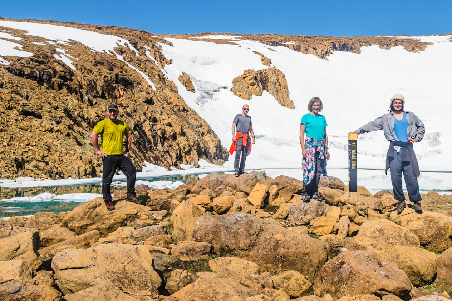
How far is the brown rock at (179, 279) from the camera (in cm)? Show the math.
Endpoints: (167, 291), (195, 275)
Real size ≈ 35.1 cm
Size in the image = √((195 - 167)² + (291 - 275)²) = 32 px
Focal length ≈ 390 px
Distance from the camera = focal length × real size / size in the image = 390 × 35.1 / 32 = 427.8 cm
